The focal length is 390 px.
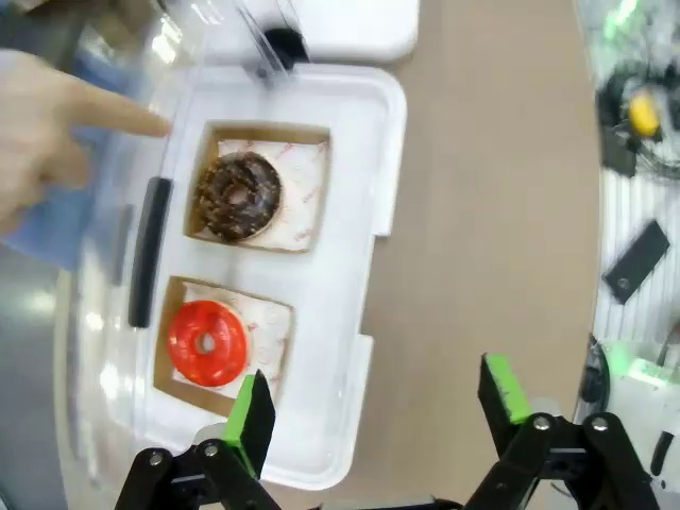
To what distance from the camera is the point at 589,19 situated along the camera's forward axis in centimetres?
52.6

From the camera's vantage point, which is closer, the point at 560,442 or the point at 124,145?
the point at 560,442

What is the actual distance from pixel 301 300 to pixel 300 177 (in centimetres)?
12.9

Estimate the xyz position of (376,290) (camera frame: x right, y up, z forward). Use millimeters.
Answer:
(38, -31, 391)

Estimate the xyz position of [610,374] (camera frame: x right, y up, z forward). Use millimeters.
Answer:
(412, -173, 464)

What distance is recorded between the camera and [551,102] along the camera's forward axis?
1.260 ft

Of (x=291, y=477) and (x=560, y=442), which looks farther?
(x=291, y=477)

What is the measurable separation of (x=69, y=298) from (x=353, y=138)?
0.42m

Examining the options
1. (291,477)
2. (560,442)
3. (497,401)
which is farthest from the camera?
(291,477)

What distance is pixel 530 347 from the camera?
369 millimetres

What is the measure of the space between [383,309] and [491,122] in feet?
0.79

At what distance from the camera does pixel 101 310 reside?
0.41 meters

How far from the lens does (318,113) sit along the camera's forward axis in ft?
1.33

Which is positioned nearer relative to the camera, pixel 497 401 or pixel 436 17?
pixel 497 401

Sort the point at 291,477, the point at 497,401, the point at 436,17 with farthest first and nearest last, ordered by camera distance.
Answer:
the point at 436,17 → the point at 291,477 → the point at 497,401

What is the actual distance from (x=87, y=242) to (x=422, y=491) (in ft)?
1.65

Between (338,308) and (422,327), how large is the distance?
8.8 cm

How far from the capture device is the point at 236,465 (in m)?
0.09

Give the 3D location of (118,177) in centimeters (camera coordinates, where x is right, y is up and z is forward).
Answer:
(-27.4, 10.2, 41.7)

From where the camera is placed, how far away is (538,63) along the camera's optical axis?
389 millimetres

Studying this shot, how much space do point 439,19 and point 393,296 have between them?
1.142ft

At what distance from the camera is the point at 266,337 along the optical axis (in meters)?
0.39

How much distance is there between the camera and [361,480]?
379mm
